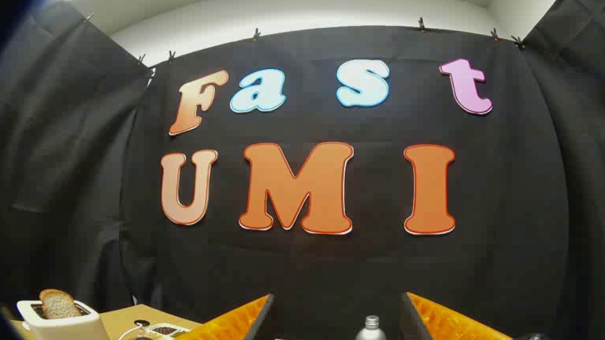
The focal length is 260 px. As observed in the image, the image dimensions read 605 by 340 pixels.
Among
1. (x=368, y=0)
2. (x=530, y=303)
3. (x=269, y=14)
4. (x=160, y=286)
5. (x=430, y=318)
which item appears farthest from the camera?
(x=269, y=14)

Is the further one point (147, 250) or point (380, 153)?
point (147, 250)

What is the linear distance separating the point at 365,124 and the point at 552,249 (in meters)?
0.809

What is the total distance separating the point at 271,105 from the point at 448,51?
75.1cm

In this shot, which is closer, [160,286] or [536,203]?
[536,203]

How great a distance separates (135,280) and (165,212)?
0.465m

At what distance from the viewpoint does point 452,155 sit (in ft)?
2.332

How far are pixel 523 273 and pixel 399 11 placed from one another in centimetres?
141.7

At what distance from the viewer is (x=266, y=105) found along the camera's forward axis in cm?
97.0

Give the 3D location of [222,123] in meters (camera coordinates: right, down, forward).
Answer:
(-0.329, -0.220, 1.012)

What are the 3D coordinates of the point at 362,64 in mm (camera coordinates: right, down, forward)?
(215, -471, 907)

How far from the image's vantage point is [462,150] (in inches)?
27.77

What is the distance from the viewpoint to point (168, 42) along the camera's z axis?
1.381m

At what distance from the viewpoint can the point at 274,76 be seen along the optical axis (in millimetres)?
1007

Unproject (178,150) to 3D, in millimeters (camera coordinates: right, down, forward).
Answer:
(-546, -104, 1052)

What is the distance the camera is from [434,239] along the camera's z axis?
2.165 feet

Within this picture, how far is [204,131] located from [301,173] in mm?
494

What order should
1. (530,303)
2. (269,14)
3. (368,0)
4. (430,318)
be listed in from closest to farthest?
(430,318) → (530,303) → (368,0) → (269,14)

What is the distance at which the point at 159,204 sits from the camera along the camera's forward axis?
1.017 m

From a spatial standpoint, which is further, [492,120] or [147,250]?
[147,250]

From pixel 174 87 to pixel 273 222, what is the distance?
3.250 feet

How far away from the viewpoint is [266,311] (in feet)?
0.375

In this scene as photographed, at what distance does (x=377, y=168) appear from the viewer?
0.772 metres
